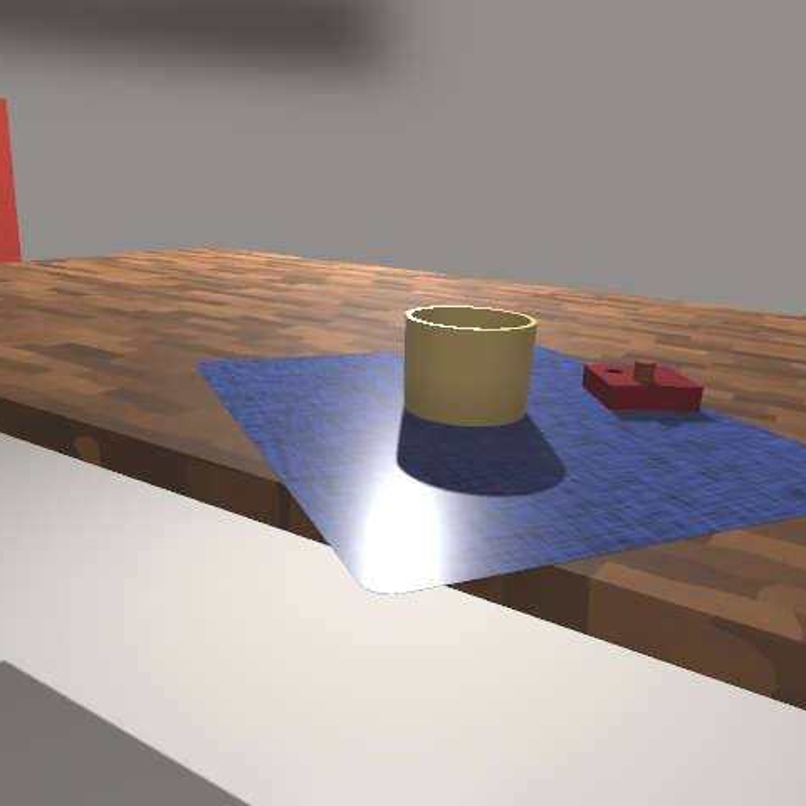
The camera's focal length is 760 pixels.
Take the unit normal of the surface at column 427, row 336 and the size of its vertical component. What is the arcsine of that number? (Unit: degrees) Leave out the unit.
0
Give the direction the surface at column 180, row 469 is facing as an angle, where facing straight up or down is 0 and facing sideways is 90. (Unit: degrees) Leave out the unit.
90
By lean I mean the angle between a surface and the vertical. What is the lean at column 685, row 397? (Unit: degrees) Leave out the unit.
1
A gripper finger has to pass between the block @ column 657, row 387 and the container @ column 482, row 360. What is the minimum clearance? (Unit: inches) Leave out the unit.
2.7
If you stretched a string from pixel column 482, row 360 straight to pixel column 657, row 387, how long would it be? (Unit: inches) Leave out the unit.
6.5
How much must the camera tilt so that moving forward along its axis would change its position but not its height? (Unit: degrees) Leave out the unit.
17
